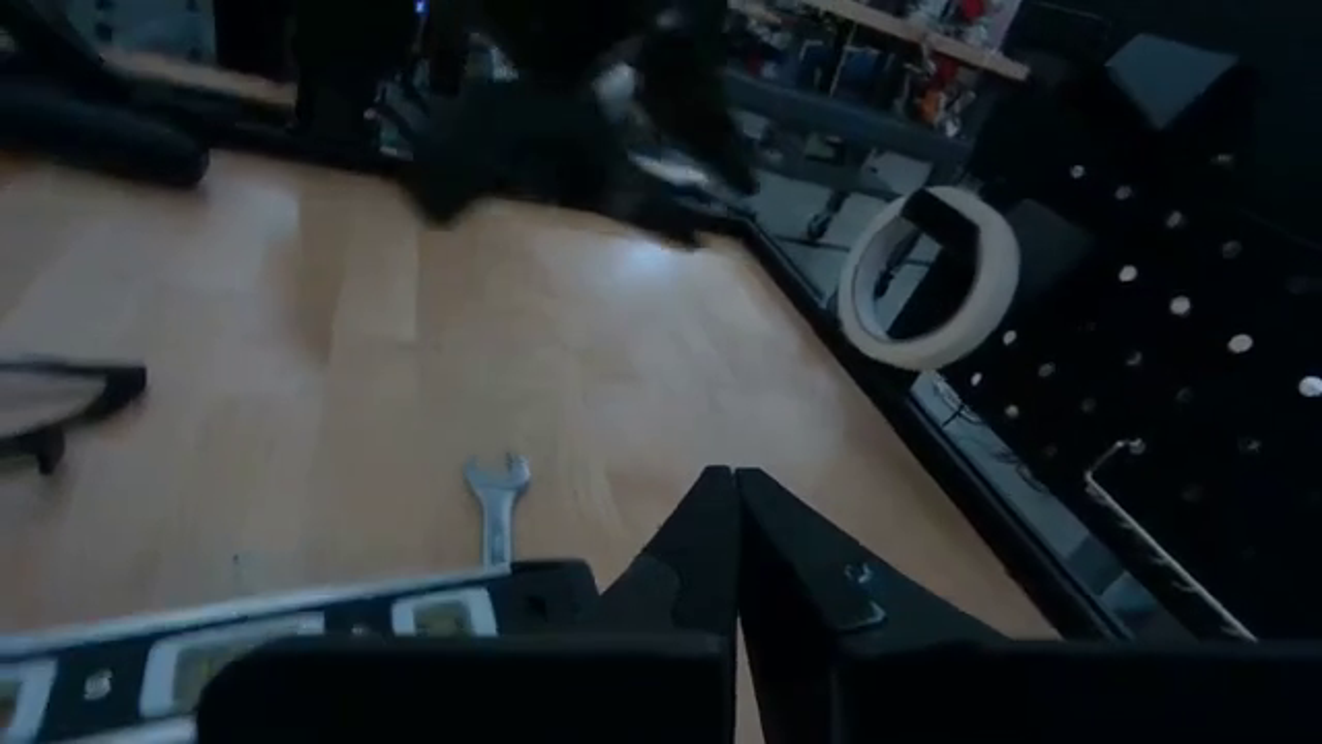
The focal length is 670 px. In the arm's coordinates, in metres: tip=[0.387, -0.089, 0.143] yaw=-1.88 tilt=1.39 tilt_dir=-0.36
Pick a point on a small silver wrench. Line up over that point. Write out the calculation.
Small silver wrench: pixel (496, 507)
Going straight down, the gripper lands: below the image
Error right in the image ≈ -0.045 m
Error up in the image ≈ 0.134 m
Image right, in the arm's axes = (cos(yaw), sin(yaw)) = (cos(-1.88), sin(-1.88)) = (-0.304, -0.953)
Image up, in the arm's axes = (-sin(yaw), cos(yaw)) = (0.953, -0.304)
Move = error right · image right + error up · image up = -0.045 · (-0.304, -0.953) + 0.134 · (0.953, -0.304) = (0.141, 0.002) m
New position = tip + move = (0.387, -0.089) + (0.141, 0.002) = (0.528, -0.087) m
Length of the move = √(0.141² + 0.002²) = 0.141 m
Already lined up (within 0.02 m)? 0.141 ≥ 0.02, so no
